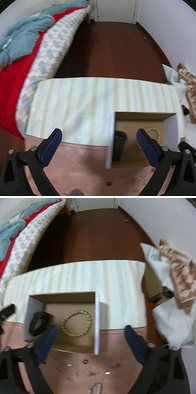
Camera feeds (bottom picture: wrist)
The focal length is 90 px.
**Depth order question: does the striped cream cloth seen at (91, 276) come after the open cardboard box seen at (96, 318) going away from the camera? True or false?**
true

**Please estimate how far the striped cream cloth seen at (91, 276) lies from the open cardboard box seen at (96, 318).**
14.8 cm

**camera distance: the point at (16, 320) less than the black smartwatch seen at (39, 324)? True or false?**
false

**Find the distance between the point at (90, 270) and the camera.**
27.8 cm

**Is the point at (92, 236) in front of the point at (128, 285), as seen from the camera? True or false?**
false

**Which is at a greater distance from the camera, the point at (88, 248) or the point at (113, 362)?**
the point at (88, 248)

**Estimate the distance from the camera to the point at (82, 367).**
18.9 cm

